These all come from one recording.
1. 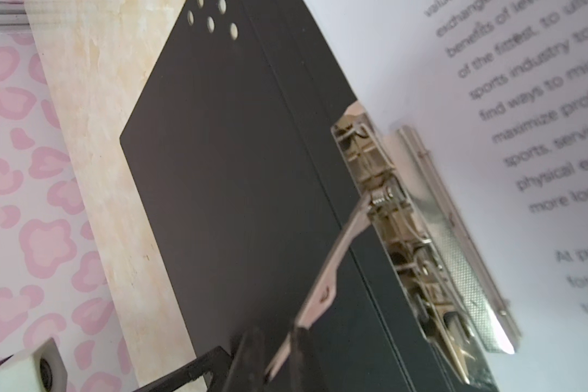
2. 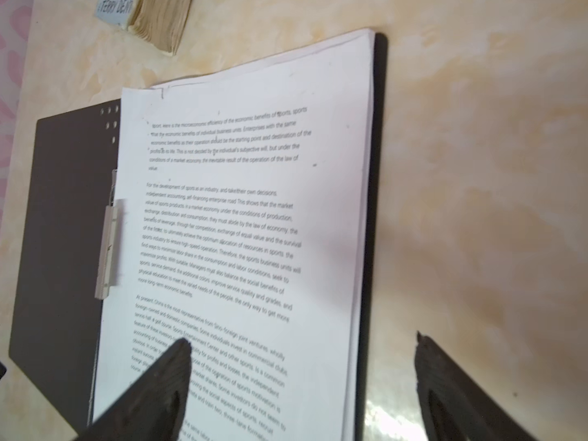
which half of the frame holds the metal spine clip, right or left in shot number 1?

Right

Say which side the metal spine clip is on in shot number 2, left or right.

Left

